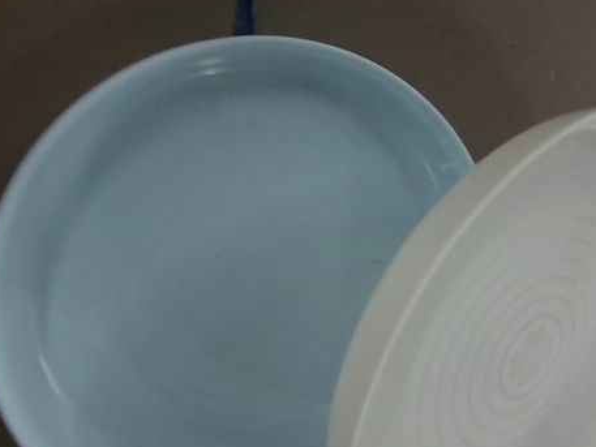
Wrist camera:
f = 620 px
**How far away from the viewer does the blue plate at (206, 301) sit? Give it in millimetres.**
Looking through the camera, the blue plate at (206, 301) is about 225 millimetres away.

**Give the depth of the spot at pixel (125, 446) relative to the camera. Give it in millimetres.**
The range from the camera to the spot at pixel (125, 446) is 221 millimetres.

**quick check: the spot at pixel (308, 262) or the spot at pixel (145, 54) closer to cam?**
Of the spot at pixel (308, 262) and the spot at pixel (145, 54), the shallower in depth is the spot at pixel (145, 54).

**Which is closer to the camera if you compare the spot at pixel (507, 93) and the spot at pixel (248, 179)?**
The nearer to the camera, of the spot at pixel (507, 93) and the spot at pixel (248, 179), is the spot at pixel (248, 179).

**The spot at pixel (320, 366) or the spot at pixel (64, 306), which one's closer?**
Depth-wise, of the spot at pixel (64, 306) and the spot at pixel (320, 366), the nearer is the spot at pixel (64, 306).

